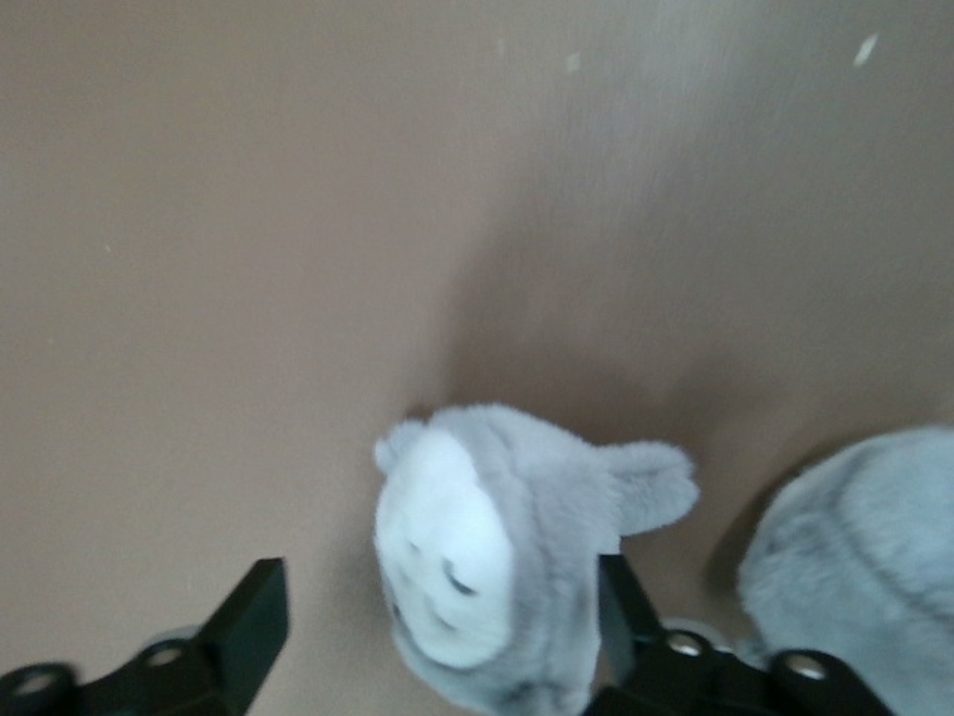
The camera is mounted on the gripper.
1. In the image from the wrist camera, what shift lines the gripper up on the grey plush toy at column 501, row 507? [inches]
right: 0.6, then up: 0.9
